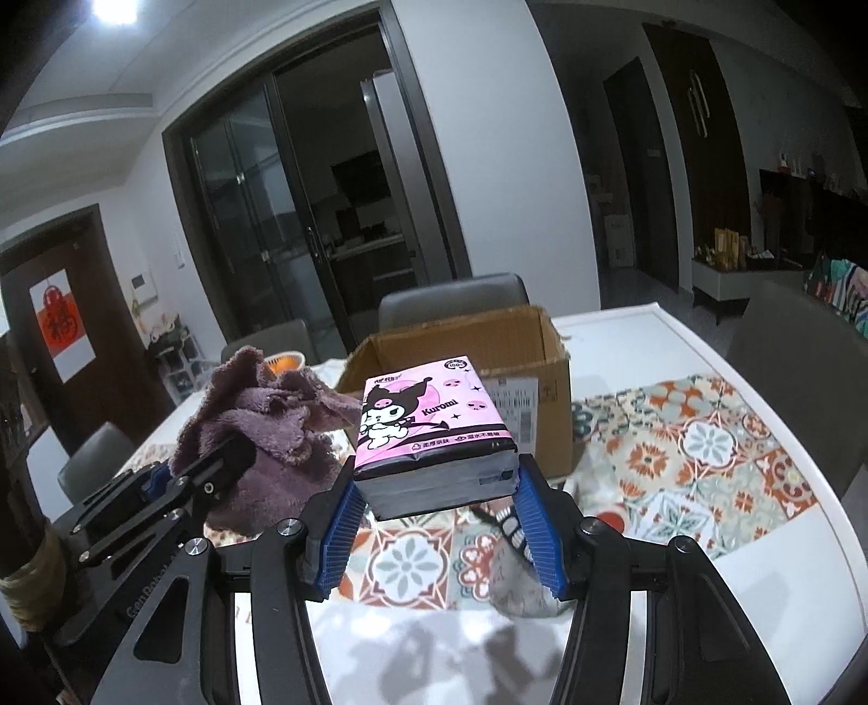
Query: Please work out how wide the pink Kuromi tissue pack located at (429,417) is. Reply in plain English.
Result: Looks like 4.9 cm.
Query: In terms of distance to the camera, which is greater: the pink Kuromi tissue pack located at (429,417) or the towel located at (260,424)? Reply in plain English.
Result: The towel sits farther back.
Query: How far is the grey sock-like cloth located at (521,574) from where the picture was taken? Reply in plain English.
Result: The camera is 24.1 cm from the grey sock-like cloth located at (521,574).
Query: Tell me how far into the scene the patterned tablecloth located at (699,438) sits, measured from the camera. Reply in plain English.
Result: Close to 31.5 cm.
